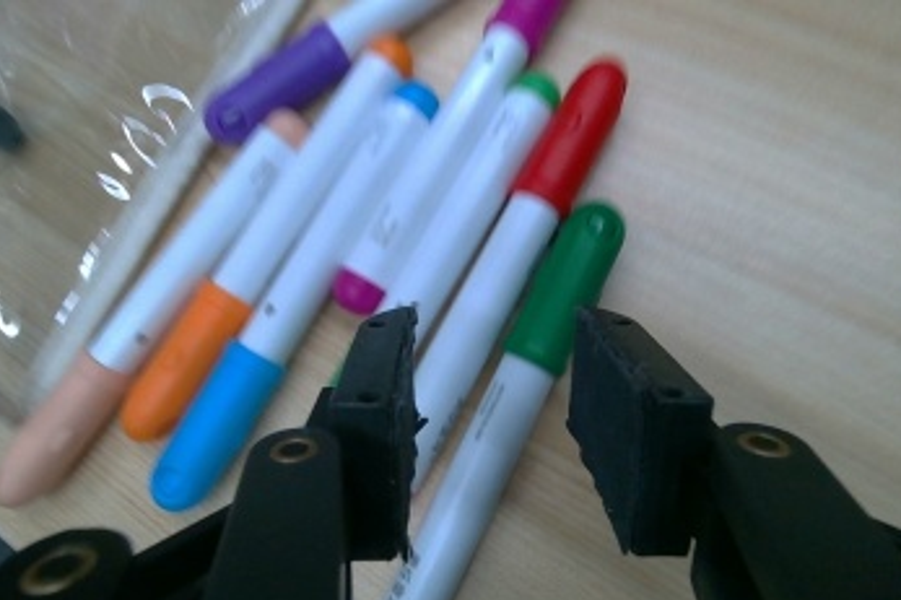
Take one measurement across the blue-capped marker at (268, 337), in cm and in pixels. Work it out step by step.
True size ~ 13.4 cm
Edge pixels: (169, 508), (417, 84)
Size in pixels = sqrt((417 - 169)**2 + (508 - 84)**2) = 491 px
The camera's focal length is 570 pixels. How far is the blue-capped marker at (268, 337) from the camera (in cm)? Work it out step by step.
Distance from the camera = focal length * true size / size in pixels = 570 * 13.4 / 491 = 15.6 cm
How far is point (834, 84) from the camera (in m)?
0.158
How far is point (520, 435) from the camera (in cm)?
14.2
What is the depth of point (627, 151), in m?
0.162
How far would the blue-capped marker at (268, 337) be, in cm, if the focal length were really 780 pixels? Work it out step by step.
Distance from the camera = focal length * true size / size in pixels = 780 * 13.4 / 491 = 21.3 cm
